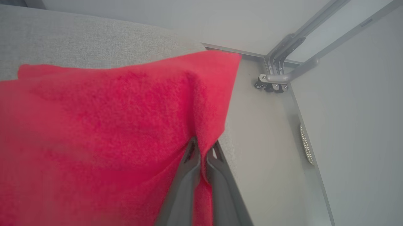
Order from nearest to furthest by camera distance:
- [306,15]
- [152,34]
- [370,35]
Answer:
[152,34], [370,35], [306,15]

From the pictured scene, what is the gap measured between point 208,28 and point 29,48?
1.843ft

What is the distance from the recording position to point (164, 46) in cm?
27.8

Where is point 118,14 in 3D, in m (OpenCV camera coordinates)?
(-0.279, -0.332, 0.517)

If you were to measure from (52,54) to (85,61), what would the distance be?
41mm

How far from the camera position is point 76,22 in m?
0.233

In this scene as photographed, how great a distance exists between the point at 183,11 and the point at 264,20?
1.052ft

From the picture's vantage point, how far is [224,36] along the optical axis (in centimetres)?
67.0

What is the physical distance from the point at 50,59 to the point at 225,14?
1.810 feet

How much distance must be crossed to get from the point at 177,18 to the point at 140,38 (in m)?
0.367

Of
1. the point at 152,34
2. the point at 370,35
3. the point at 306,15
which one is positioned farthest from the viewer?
the point at 306,15

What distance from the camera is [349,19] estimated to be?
503mm

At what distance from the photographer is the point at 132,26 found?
0.271 m

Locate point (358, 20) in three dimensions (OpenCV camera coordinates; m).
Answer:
(0.523, -0.303, 0.481)

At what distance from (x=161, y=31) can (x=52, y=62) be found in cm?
17.9

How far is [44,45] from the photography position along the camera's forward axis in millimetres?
198

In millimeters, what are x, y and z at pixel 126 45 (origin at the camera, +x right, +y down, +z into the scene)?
(-119, -108, 246)

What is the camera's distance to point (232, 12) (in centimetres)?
55.8

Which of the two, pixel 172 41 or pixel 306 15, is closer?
pixel 172 41

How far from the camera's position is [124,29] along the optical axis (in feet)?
0.855

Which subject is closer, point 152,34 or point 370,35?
point 152,34

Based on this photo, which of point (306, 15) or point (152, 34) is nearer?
point (152, 34)

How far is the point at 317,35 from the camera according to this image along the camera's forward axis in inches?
23.84
